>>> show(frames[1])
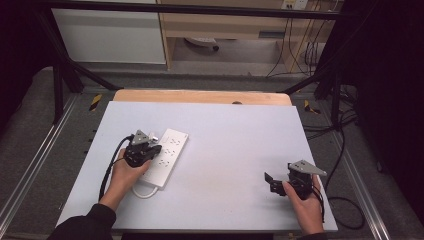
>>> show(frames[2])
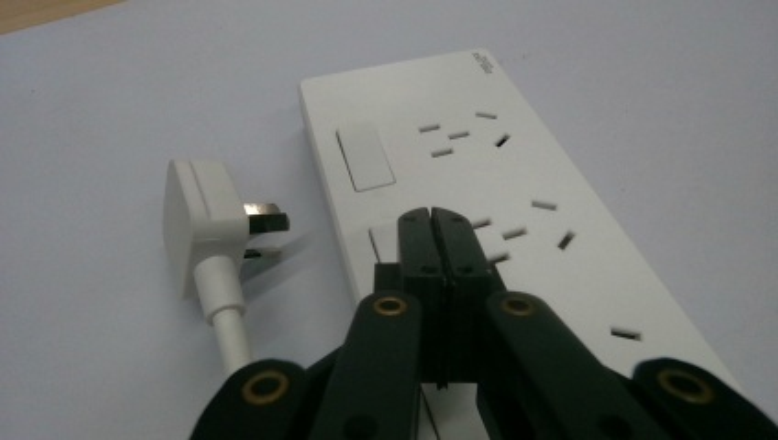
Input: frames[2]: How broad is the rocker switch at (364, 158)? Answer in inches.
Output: approx. 0.5 inches
